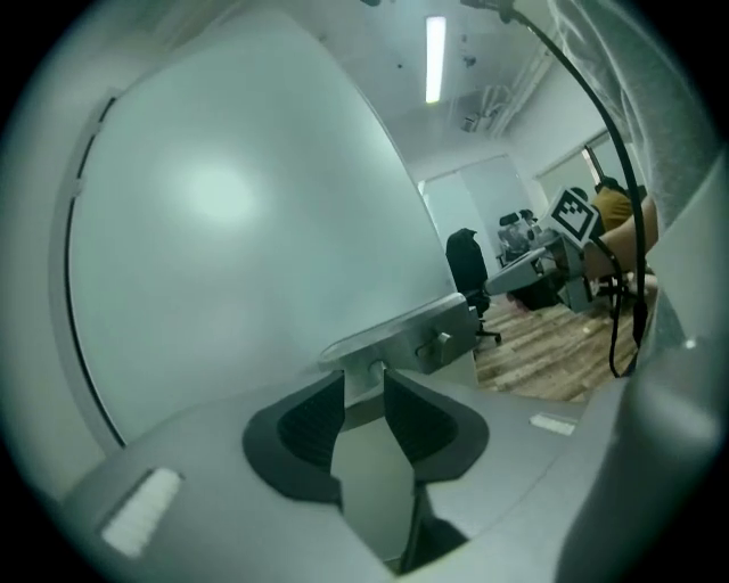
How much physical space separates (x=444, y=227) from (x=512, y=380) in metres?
2.394

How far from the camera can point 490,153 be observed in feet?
6.849

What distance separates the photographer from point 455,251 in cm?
152.2

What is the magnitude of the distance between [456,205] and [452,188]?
0.308m

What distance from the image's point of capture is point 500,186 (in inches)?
82.86

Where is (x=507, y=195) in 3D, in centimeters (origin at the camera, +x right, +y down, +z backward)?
(225.7, -145.7, -207.6)

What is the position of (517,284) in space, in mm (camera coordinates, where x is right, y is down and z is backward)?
(212, -3, -193)

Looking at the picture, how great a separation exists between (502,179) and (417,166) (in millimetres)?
1458

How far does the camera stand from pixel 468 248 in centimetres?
137.1

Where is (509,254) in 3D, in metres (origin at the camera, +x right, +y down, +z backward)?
(2.114, -0.471, -2.064)

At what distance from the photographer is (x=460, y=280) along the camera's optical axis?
4.948 feet

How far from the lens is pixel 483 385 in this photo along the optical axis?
94.7 cm

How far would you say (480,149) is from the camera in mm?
2148

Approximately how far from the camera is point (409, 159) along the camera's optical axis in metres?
2.593

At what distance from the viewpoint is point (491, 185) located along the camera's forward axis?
2172mm
